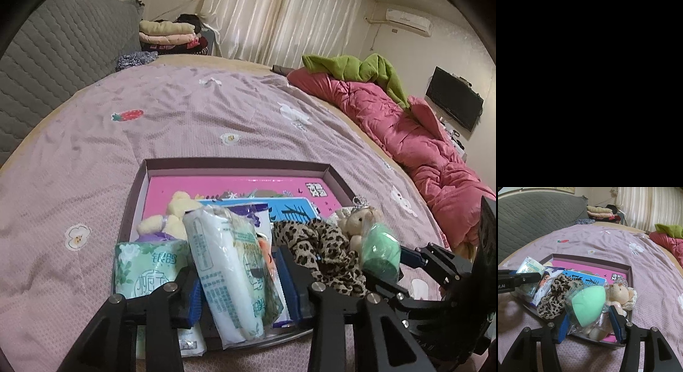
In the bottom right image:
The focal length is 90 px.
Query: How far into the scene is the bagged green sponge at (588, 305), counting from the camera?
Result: Its depth is about 9.7 cm.
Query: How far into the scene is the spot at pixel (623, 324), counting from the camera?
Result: Its depth is about 7.1 cm.
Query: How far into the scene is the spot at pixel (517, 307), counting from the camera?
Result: Its depth is about 15.5 cm.
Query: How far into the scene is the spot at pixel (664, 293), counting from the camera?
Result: Its depth is about 19.4 cm.
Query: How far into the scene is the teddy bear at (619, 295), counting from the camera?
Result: Its depth is about 12.7 cm.
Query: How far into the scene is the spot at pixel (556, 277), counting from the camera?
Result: Its depth is about 16.4 cm.
